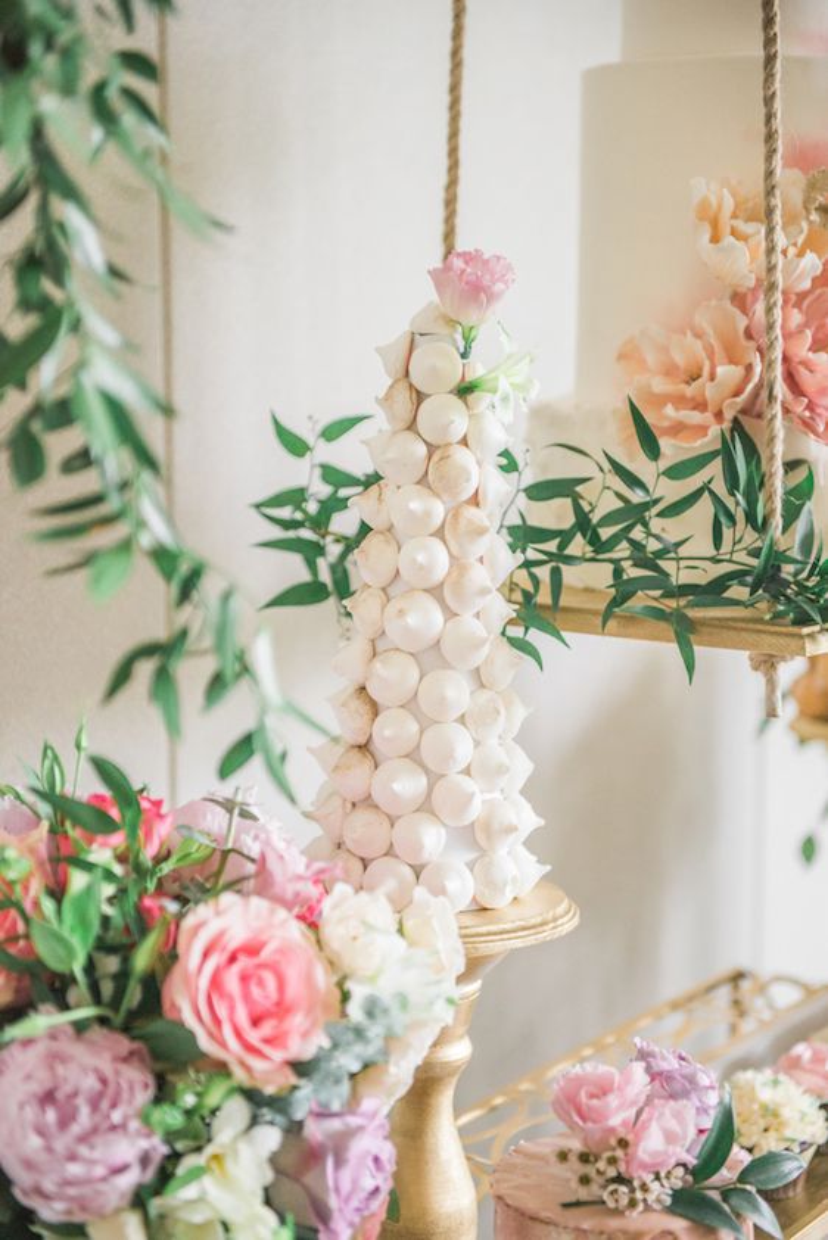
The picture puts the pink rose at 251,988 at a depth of 1.09 metres.
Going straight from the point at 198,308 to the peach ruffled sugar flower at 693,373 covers 0.32 metres.
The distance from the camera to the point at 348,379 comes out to 1.60 metres.
